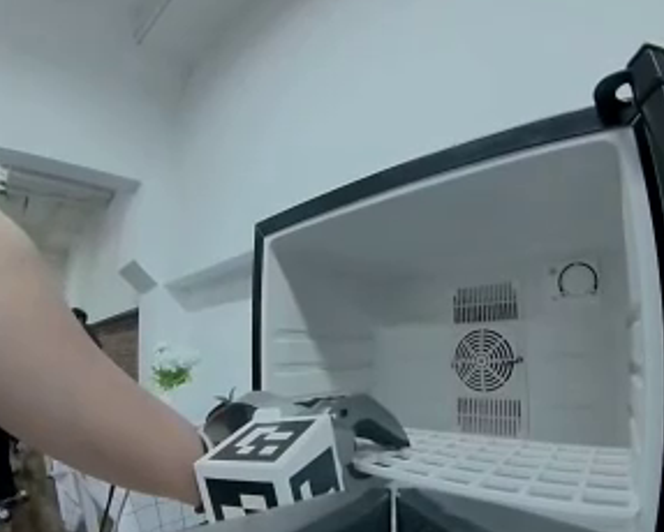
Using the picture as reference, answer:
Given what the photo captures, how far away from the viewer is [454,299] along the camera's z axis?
18.39 inches

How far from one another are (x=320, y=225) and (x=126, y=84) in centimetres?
271.8

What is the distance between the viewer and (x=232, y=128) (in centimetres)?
183.1

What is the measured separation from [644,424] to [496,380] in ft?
0.860

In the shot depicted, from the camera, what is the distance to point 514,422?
366 mm

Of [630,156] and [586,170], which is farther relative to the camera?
[586,170]

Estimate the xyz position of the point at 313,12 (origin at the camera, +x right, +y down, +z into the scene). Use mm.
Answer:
(-123, -1225, 1547)

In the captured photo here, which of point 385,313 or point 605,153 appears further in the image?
point 385,313

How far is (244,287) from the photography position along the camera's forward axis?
173.2 cm

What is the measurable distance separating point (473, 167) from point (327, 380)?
32.5 cm

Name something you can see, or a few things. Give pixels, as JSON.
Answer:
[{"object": "shelf", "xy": [521, 466]}]

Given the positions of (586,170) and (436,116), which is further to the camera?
(436,116)

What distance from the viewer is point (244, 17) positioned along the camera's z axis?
2157mm

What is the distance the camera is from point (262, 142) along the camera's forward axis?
62.38 inches

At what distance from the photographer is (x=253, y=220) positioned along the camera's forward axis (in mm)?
1508

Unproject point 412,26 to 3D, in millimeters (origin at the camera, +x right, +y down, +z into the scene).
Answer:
(247, -830, 1079)

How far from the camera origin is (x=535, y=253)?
385 millimetres

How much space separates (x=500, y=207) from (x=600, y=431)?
28.0 cm
